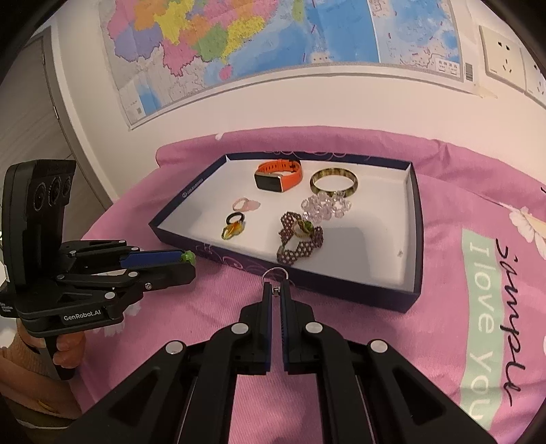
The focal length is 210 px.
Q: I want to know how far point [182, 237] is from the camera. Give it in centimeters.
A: Maybe 20.7 cm.
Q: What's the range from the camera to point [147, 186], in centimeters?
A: Around 42.7 cm.
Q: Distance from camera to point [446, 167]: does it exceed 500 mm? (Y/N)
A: N
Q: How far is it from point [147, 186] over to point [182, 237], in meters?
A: ~0.325 m
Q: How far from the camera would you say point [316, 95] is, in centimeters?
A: Somewhere near 28.5 cm.
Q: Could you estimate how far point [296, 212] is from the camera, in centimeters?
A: 22.4 cm.
